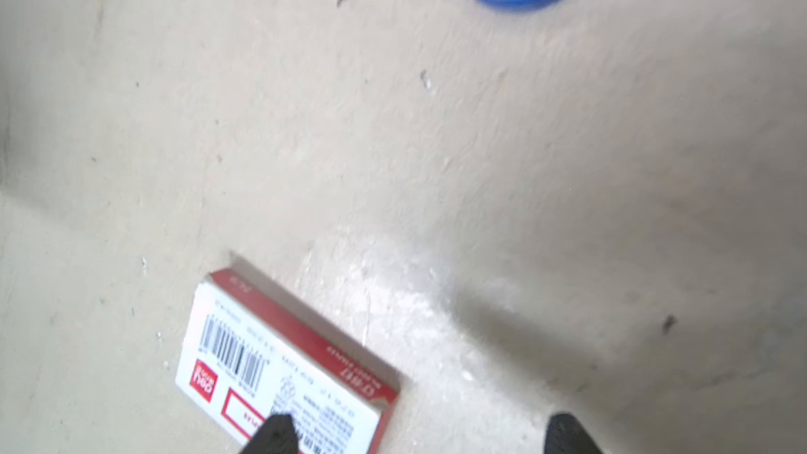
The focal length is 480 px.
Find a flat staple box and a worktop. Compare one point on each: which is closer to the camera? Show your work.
Flat staple box: at (253, 359), depth ≈ 14.4 cm
Worktop: at (706, 196), depth ≈ 9.9 cm
Compare the depths: 9.9 < 14.4
Closer: worktop
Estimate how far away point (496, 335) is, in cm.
12.1
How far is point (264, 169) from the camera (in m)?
0.149
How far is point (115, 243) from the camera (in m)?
0.185
